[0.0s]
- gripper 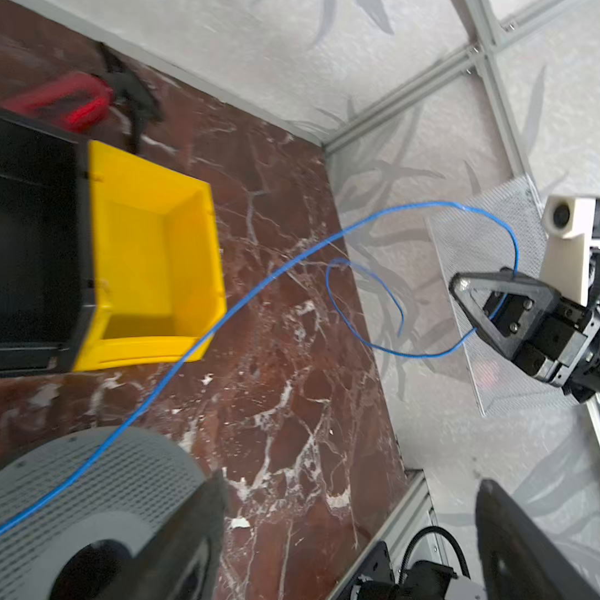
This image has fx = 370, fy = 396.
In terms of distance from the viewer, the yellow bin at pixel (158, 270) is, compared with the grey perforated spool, farther.
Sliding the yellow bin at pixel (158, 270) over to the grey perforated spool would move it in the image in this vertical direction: down.
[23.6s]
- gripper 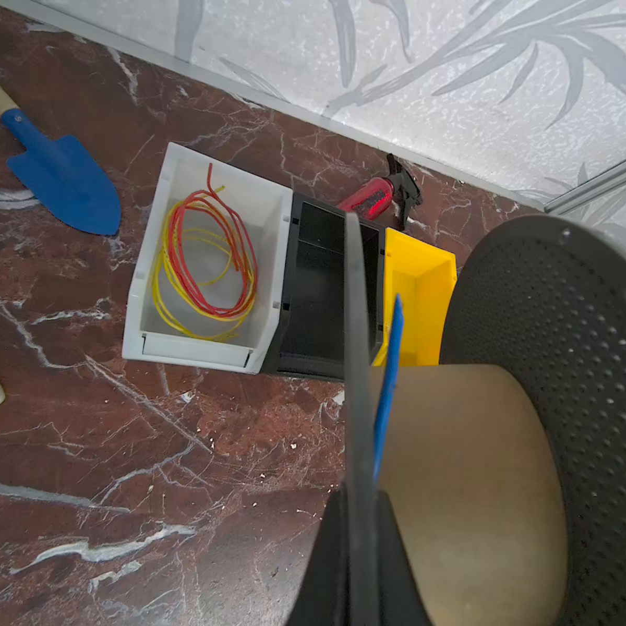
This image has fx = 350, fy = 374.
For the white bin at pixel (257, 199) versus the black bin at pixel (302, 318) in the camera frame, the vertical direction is up.
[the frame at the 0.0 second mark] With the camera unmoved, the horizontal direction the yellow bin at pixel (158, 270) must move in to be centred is right.
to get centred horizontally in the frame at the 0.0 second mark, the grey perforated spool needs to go right.
